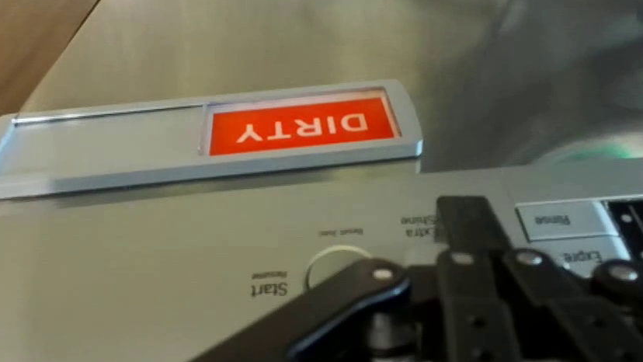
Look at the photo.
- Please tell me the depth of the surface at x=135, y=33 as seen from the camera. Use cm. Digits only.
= 33.9
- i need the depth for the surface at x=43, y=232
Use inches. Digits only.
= 7.7
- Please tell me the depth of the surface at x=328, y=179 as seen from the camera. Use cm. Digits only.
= 21.8
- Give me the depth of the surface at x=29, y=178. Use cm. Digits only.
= 21.4
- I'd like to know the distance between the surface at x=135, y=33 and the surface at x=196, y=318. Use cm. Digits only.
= 22.8
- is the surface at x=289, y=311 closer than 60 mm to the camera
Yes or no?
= no
